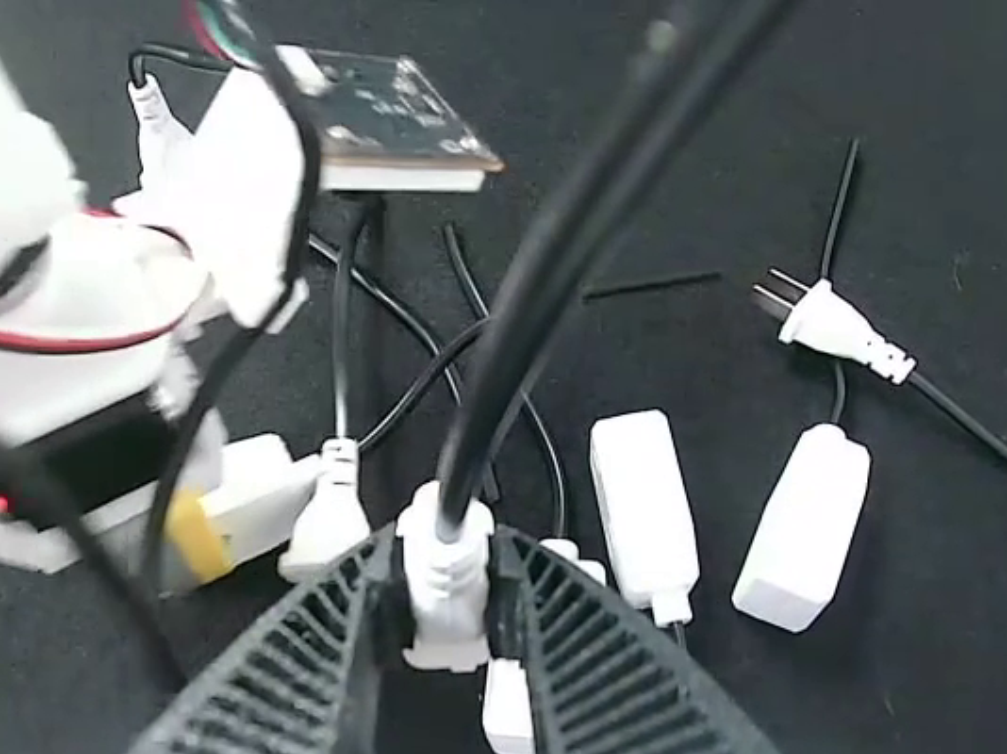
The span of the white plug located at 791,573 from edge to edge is 0.02m.
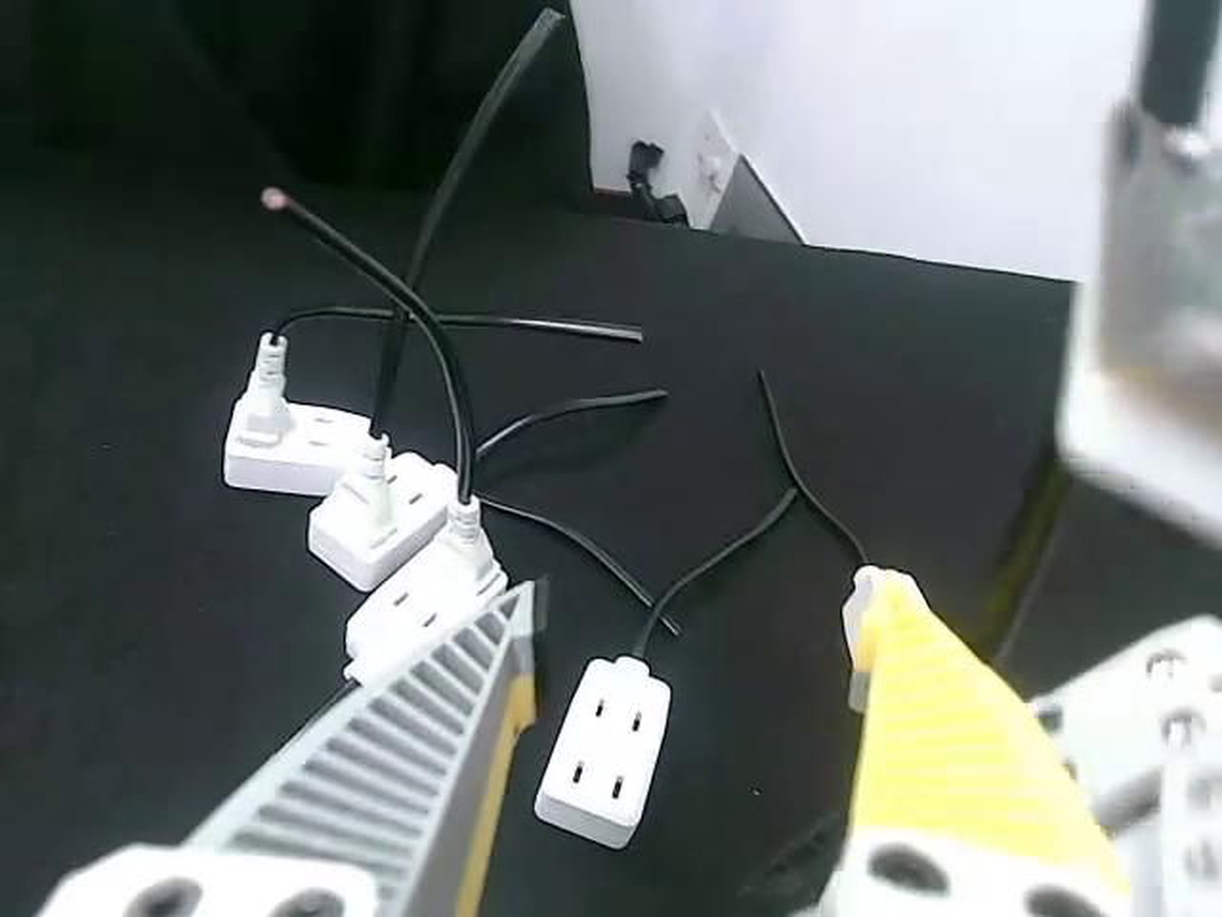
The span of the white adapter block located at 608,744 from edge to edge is 0.03m.
